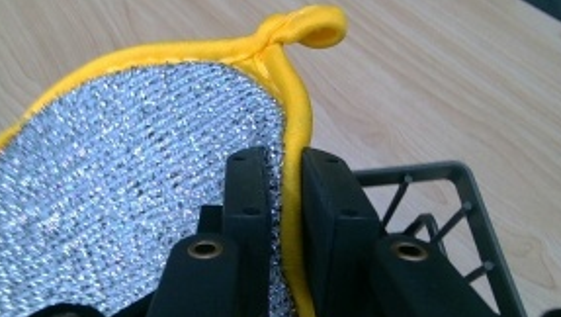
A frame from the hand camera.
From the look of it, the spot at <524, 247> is 24.3 centimeters from the camera.
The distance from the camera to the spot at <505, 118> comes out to 28.8 centimeters.
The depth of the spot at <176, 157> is 11.1 centimeters.
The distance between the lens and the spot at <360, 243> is 7.7 centimeters.
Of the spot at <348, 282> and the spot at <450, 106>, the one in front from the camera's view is the spot at <348, 282>.
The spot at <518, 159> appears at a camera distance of 27.2 centimeters.
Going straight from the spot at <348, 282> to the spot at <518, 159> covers 23.6 centimeters.
